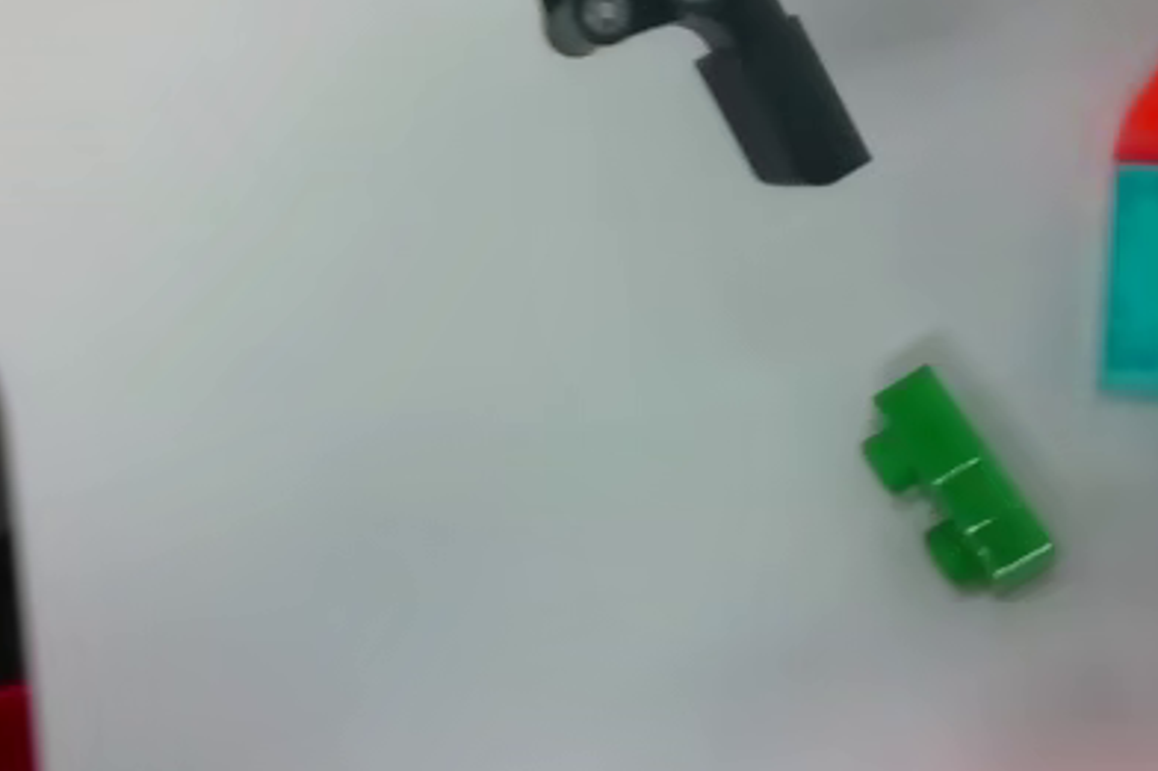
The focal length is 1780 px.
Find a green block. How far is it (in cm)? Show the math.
Position in the image: (955, 488)
Edges: (884, 387), (1017, 586)
Size in pixels = √((1017 − 884)² + (586 − 387)²) = 239 px
Real size ≈ 3.2 cm
Distance from the camera = focal length × real size ÷ size in pixels = 1780 × 3.2 ÷ 239 = 23.8 cm
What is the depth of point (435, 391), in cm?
27.4
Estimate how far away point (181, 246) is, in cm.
29.0
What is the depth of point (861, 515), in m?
0.26
